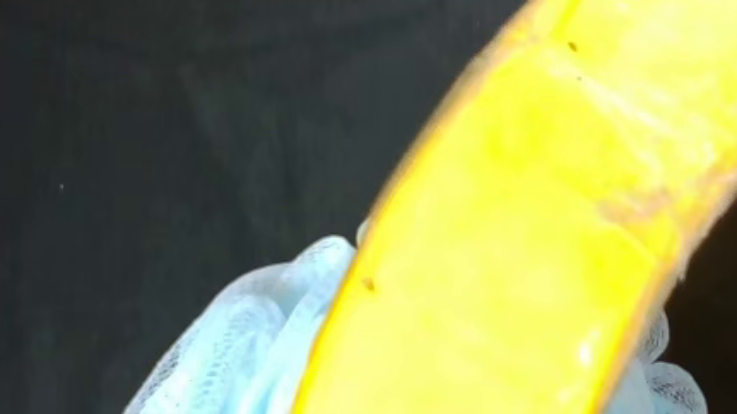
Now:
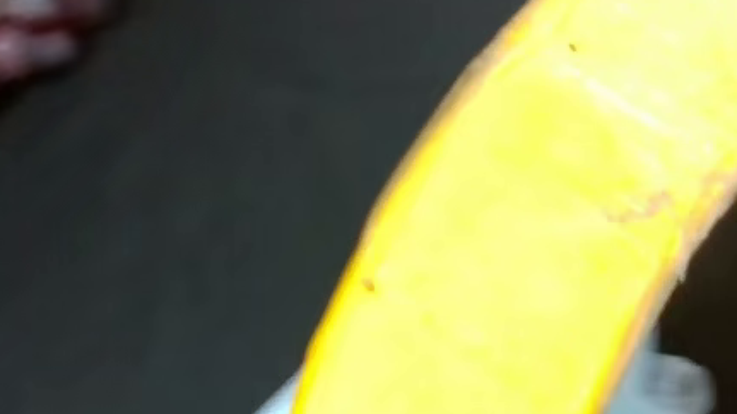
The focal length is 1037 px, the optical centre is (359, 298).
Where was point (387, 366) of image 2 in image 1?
moved
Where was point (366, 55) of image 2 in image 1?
[237, 18]
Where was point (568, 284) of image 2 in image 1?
moved
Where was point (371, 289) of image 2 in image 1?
moved
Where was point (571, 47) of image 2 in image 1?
moved
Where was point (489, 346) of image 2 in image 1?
moved
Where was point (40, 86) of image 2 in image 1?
out of view
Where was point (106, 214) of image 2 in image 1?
out of view
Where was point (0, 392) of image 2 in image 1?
out of view
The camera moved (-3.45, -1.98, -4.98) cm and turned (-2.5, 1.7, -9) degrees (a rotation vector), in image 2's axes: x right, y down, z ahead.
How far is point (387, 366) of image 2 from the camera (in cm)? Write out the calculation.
In image 1: it moved, so can't triangulate
Depth: about 9.0 cm
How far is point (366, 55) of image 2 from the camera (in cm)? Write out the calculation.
In image 1: (237, 18)
Lens distortion: small
Without the rotation = (237, 18) rotated by (2.5, -1.7, 9) degrees = (254, -50)
Disparity in x = 254 - 366 = -112 px
Pixels from centre = 254 - 359 = -105 px
Depth = (focal length * move right - pixels from centre * move ahead) / disparity = (1037 * (-3.45) - (-105) * (-4.98)) / (-112) = (-3577.65 - 522.9) / (-112) = -4100.55 / (-112) = 36.6 cm
